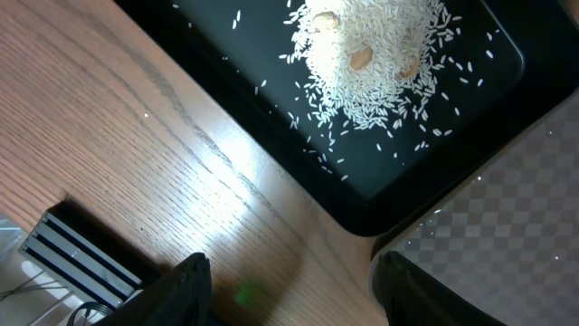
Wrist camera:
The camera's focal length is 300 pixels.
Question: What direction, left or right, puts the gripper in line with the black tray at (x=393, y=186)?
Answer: right

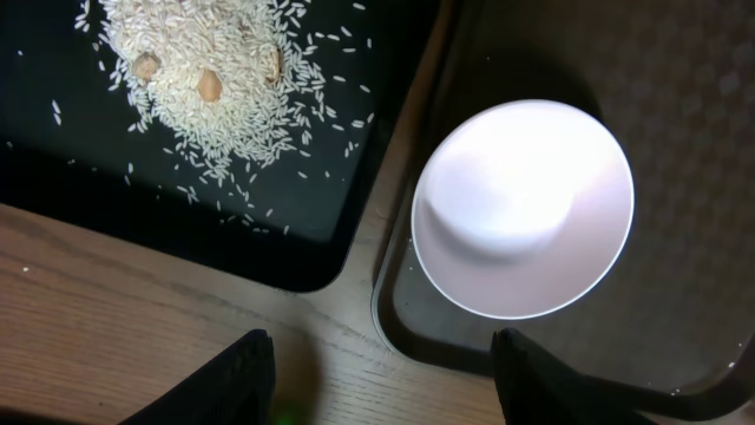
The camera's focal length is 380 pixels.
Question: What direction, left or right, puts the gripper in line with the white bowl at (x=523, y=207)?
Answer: right

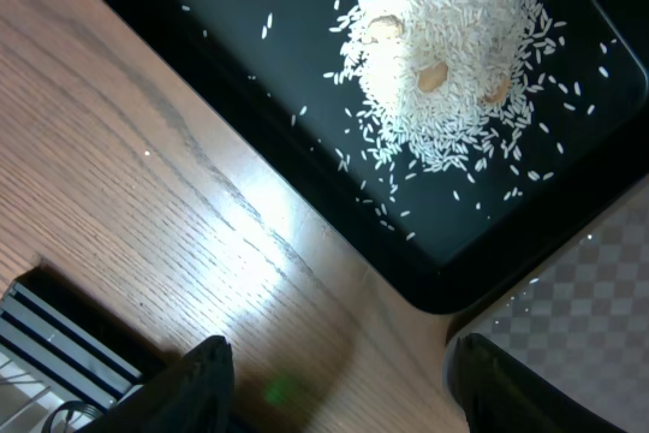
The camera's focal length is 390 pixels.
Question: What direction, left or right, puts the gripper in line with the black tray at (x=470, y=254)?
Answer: right

